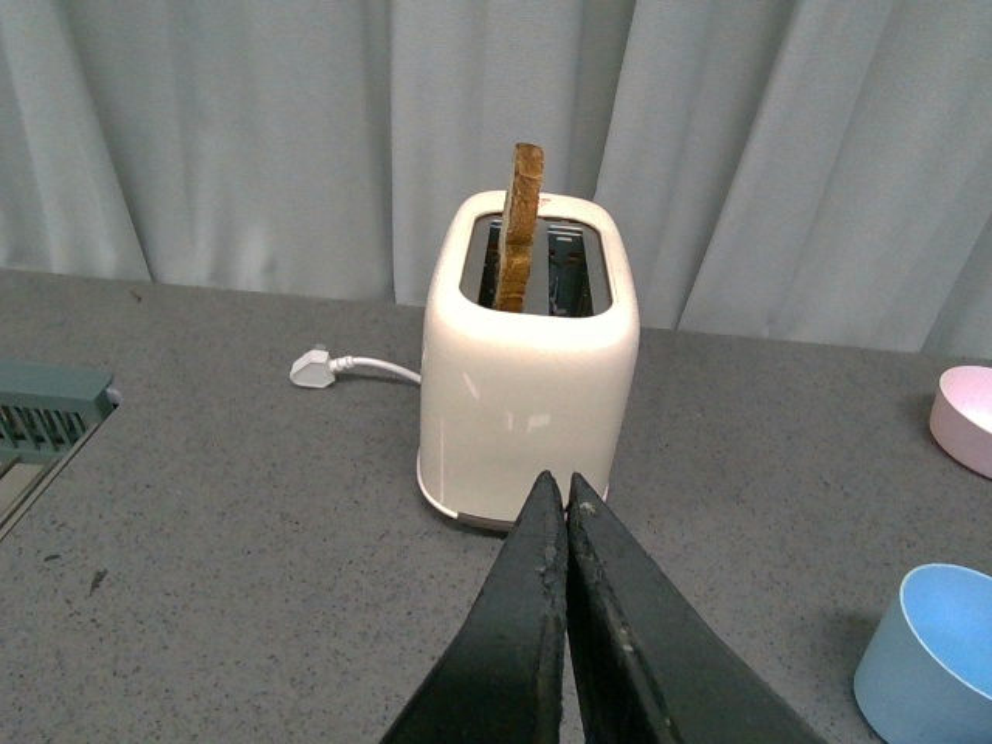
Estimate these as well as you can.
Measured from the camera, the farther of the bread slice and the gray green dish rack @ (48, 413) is the gray green dish rack.
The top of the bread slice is 234 millimetres above the table.
